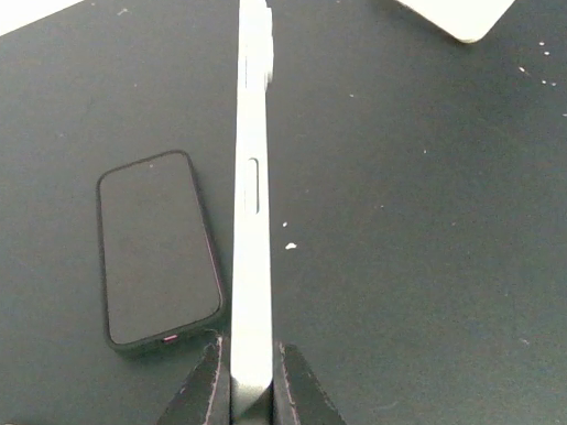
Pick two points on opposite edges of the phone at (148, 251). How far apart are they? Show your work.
Physical size ~ 7.3 cm
Endpoints: (102, 260), (210, 239)
Apparent size = sqrt((210 - 102)**2 + (260 - 239)**2) = 110 px
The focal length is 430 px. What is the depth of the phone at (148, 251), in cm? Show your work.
Distance from the camera = focal length * physical size / apparent size = 430 * 7.3 / 110 = 28.5 cm
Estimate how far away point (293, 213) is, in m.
0.295
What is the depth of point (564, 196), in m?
0.270
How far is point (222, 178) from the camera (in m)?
0.324
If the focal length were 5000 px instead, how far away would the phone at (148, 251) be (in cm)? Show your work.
Distance from the camera = focal length * physical size / apparent size = 5000 * 7.3 / 110 = 331.8 cm
